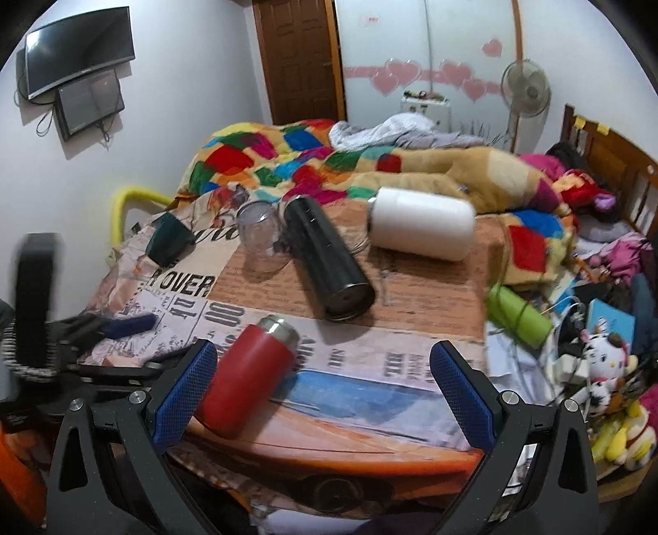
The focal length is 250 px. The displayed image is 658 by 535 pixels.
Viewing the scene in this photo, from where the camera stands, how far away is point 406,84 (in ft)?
4.967

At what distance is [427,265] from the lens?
0.324 metres

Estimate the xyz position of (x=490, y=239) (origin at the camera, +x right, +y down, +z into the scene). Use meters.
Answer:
(0.307, -0.060, 0.386)

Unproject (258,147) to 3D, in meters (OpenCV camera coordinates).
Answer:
(-0.233, -0.465, 0.845)

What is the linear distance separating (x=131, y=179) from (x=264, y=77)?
1.998 meters

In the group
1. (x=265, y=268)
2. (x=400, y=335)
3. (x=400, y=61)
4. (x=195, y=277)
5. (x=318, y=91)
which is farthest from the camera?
(x=318, y=91)

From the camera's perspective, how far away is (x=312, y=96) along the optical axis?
2.255 metres

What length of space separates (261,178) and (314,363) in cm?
68.7

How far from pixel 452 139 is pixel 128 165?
1595 millimetres

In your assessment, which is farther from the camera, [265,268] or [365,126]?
[365,126]

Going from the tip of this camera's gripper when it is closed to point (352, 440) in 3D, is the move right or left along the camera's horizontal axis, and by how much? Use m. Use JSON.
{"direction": "right", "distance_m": 0.028}

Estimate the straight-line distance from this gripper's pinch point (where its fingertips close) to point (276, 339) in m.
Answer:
0.104

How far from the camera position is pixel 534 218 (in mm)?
462

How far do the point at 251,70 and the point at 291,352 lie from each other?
3002 mm

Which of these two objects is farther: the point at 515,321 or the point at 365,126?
the point at 365,126

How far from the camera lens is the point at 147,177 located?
48.09 inches

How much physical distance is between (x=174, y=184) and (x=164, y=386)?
5.951ft

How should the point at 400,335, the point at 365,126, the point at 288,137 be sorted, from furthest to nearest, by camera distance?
the point at 365,126 → the point at 288,137 → the point at 400,335

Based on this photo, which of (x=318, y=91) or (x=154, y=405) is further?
(x=318, y=91)

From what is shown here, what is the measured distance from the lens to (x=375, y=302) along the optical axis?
29.8cm

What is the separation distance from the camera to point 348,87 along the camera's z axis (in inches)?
65.52

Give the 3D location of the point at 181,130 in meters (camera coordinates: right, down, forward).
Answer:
(-1.003, -1.017, 1.413)

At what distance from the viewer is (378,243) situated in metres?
0.327

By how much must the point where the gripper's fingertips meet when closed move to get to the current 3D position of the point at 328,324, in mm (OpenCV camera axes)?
(7, 23, 157)

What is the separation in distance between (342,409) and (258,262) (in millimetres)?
223

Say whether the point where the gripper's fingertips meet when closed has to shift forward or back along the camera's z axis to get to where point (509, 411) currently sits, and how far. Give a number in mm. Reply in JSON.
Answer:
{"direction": "back", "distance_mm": 72}

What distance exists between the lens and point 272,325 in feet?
0.758
